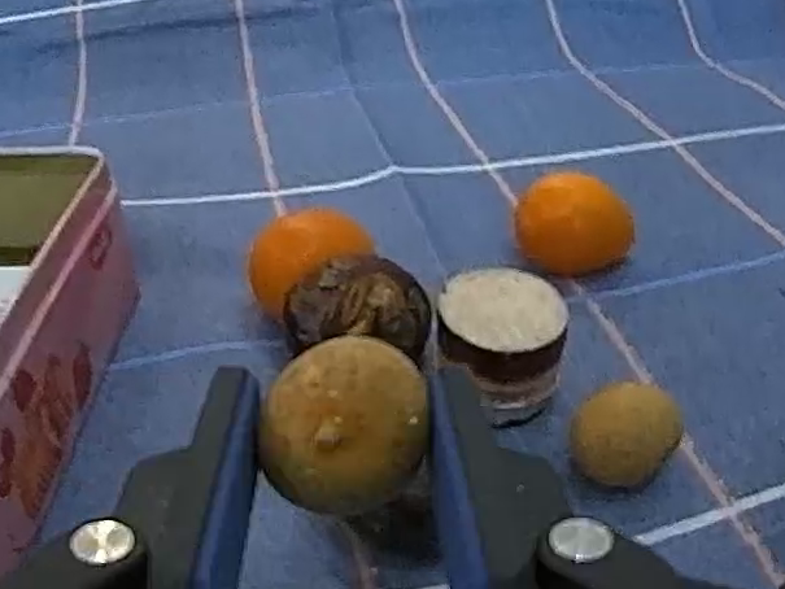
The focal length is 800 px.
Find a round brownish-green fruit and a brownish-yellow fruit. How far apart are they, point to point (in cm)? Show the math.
Round brownish-green fruit: pixel (345, 413), depth ≈ 10.7 cm
Brownish-yellow fruit: pixel (626, 430), depth ≈ 17.0 cm
Difference in the image plane ≈ 7.0 cm
Depth difference = 17.0 - 10.7 = 6.3 cm
Straight-line distance = √(difference in the image plane² + depth difference²) = √(7.0² + 6.3²) = 9.4 cm
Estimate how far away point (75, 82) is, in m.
0.407
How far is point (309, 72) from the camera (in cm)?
41.1
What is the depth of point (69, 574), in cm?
7.1
